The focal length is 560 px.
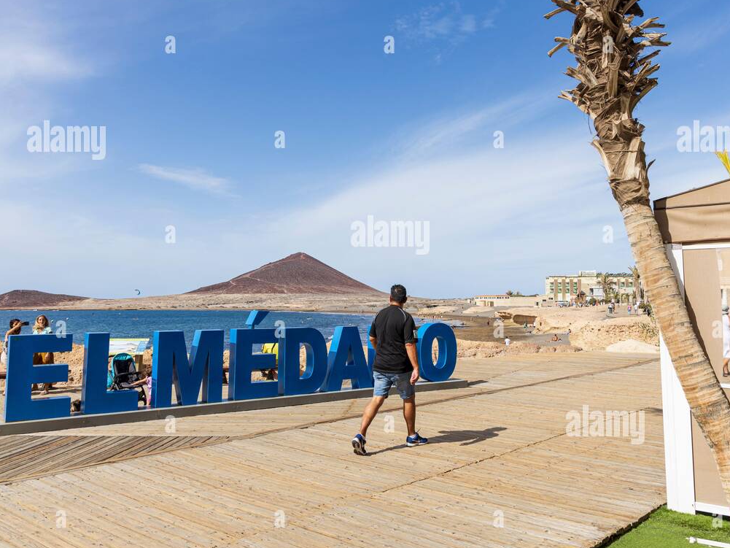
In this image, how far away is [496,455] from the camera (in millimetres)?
7134

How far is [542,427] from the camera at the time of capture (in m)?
8.80

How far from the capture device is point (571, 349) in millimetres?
28240

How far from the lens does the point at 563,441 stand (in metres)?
7.85

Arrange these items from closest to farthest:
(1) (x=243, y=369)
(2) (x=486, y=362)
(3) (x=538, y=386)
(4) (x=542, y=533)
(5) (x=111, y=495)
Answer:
(4) (x=542, y=533), (5) (x=111, y=495), (1) (x=243, y=369), (3) (x=538, y=386), (2) (x=486, y=362)

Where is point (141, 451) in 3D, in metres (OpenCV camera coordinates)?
(-2.92, 2.32, 7.52)

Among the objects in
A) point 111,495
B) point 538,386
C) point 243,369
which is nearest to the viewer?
point 111,495

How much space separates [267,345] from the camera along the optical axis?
12482 millimetres

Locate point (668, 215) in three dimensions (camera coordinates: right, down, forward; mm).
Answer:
(2707, -518, 4902)

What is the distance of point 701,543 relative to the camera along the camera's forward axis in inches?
167

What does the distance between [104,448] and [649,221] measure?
23.5ft

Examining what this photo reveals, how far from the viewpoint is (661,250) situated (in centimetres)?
455

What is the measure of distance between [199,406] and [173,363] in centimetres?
92

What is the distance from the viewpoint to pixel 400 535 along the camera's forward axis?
15.0 ft

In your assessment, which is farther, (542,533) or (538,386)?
(538,386)

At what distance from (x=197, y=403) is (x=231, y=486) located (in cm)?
468

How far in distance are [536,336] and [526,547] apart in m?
59.3

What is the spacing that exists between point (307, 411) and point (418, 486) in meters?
4.89

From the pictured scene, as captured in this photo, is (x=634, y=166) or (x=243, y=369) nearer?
(x=634, y=166)

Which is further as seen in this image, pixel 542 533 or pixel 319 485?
pixel 319 485

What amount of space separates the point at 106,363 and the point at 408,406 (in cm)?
524

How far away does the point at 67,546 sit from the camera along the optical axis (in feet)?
14.5

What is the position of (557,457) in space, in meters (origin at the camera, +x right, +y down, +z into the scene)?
(2.42, 2.31, 6.99)
